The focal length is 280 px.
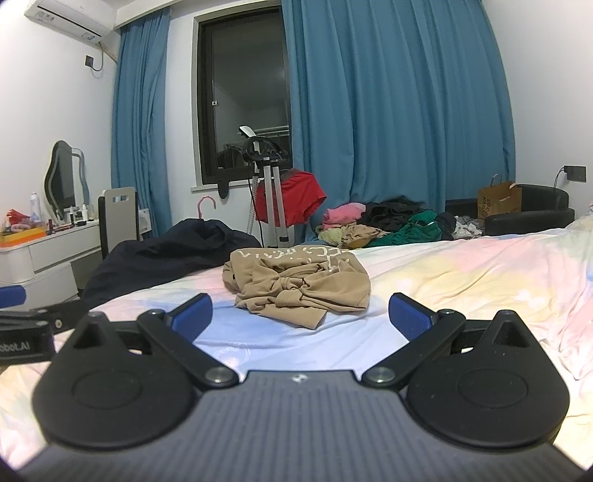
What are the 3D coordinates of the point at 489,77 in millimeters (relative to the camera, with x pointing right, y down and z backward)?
(1449, -1200, -1514)

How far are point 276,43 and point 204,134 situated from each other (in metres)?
0.926

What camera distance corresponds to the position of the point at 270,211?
1.344 m

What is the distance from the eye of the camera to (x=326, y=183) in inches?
68.94

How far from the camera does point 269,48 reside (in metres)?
1.800

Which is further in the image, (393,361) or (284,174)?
(284,174)

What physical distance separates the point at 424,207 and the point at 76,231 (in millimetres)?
2119

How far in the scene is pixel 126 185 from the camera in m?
1.876

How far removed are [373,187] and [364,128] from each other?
1.306ft

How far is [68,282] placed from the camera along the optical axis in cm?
96.4

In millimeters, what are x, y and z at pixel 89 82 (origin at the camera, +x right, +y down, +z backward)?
(-1628, -1143, -1387)

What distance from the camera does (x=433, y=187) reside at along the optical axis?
1765 mm

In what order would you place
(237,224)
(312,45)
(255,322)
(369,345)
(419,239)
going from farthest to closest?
(237,224), (312,45), (419,239), (255,322), (369,345)

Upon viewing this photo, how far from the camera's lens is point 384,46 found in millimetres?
1547

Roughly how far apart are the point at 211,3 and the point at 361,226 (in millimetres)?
2160

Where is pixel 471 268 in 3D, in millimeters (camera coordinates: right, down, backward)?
(418, 88, -585)

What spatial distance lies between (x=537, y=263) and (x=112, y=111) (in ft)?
9.054

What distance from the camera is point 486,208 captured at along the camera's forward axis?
4.864 feet

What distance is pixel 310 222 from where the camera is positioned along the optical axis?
5.696 ft

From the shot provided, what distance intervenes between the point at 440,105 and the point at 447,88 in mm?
153

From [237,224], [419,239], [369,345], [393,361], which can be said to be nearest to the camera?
[393,361]

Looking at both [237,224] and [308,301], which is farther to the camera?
[237,224]

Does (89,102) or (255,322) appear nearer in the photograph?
(255,322)
